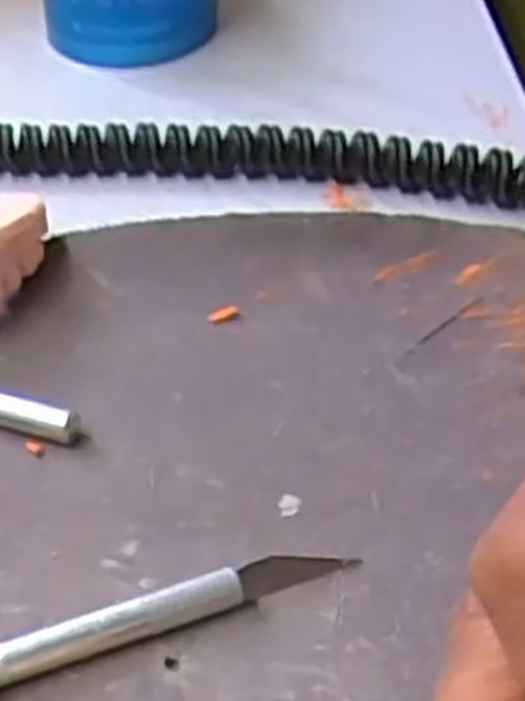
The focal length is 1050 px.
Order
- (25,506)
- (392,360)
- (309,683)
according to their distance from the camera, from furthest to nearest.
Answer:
(392,360)
(25,506)
(309,683)

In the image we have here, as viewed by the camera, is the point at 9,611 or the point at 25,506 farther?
the point at 25,506

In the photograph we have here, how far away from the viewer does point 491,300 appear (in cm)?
27.4

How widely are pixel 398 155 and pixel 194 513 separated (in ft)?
0.433

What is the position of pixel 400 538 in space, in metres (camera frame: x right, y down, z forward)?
(0.028, 0.039, 0.217)

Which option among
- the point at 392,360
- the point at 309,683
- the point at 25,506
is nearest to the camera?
the point at 309,683

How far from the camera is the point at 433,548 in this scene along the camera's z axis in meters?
0.215

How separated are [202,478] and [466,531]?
56 mm

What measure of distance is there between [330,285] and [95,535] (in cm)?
9.7

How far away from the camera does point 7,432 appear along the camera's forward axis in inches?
9.24

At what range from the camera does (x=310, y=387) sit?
0.251 m

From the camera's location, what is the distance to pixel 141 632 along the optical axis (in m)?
0.192

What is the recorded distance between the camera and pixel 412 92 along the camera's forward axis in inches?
13.82

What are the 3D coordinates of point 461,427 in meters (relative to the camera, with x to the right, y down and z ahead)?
(0.044, 0.018, 0.242)

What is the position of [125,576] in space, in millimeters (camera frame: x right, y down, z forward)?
(-28, 46, 208)

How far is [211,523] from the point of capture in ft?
0.716

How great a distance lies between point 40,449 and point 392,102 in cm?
17.5

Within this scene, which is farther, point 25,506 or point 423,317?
point 423,317

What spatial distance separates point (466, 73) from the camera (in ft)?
1.175

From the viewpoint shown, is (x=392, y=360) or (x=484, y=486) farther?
(x=392, y=360)

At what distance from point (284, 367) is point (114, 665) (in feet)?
0.302

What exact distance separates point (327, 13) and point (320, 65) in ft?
0.126

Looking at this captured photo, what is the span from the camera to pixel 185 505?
222 millimetres
